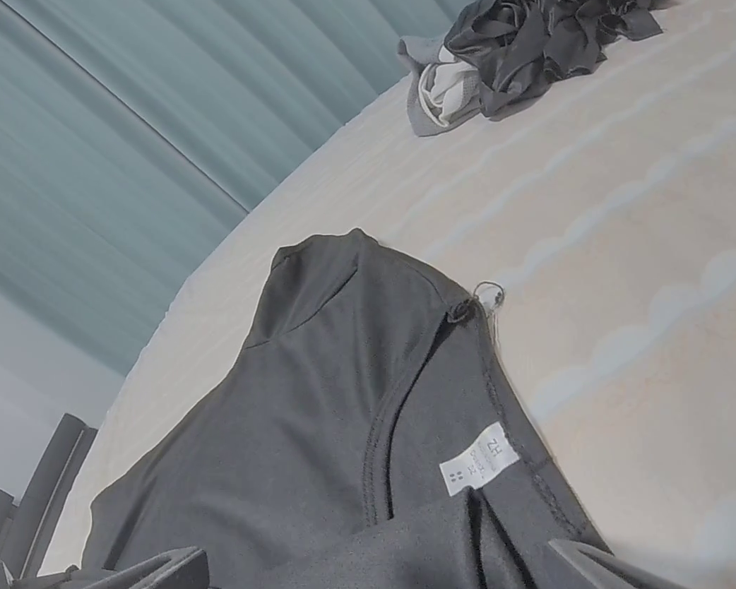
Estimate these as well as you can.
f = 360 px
Distance from camera: which is greater, the spot at (665, 308) or the spot at (84, 434)? The spot at (84, 434) is deeper.
Please tell me the depth of the spot at (575, 311) as seen from the camera. 152 millimeters or so.
When you look at this photo, can you tell me which of the two, the spot at (357, 445) or the spot at (82, 417), is positioned farther away from the camera that took it? The spot at (82, 417) is deeper.
How much distance separates the camera from the spot at (479, 332)? It's 177 millimeters away.
The spot at (575, 311) from the spot at (665, 308), distance? Roughly 39 millimeters.
